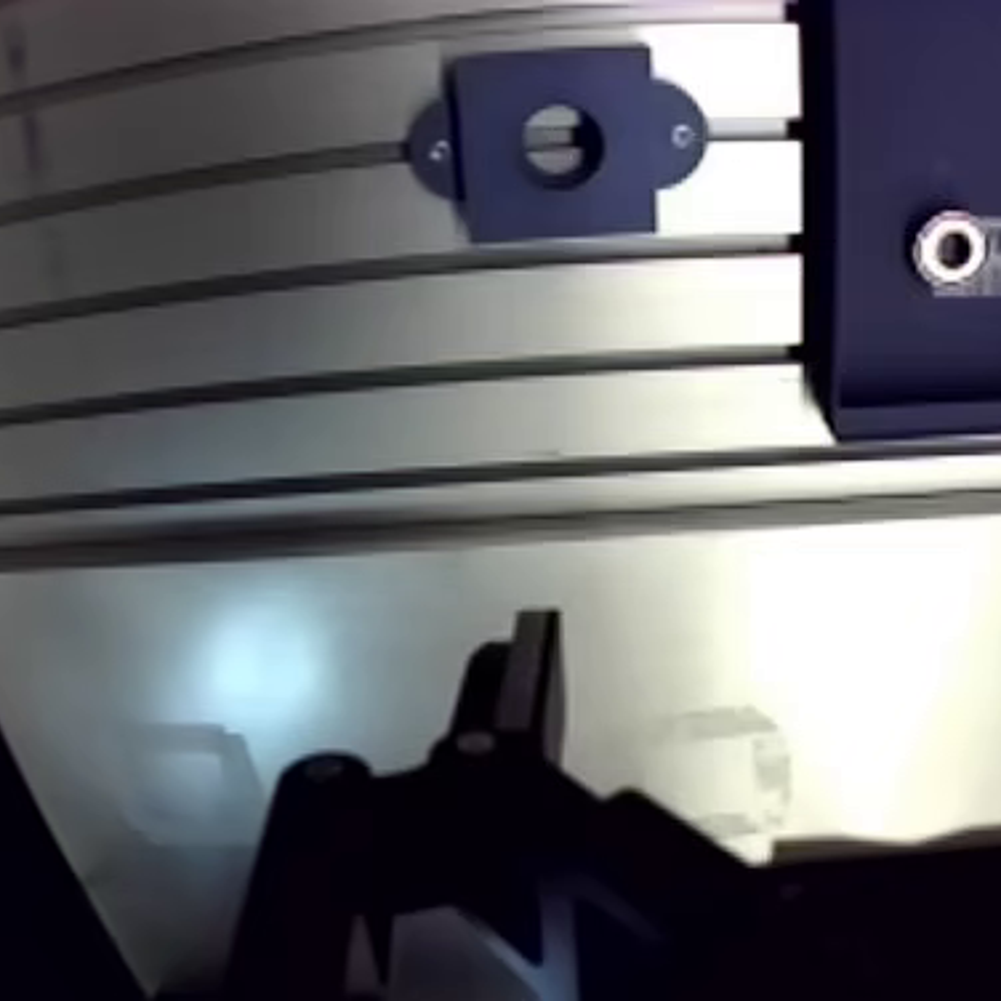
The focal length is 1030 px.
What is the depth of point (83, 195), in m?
0.393
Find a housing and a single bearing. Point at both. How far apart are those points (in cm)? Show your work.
Housing: at (587, 195), depth ≈ 38.3 cm
Single bearing: at (951, 251), depth ≈ 41.6 cm
Difference in the image plane ≈ 15.5 cm
Depth difference = 41.6 - 38.3 = 3.3 cm
Distance = √(difference in the image plane² + depth difference²) = √(15.5² + 3.3²) = 15.8 cm
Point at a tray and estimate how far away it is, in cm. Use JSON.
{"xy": [951, 360], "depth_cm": 44.2}
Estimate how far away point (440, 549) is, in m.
0.470
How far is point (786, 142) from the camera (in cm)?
39.9
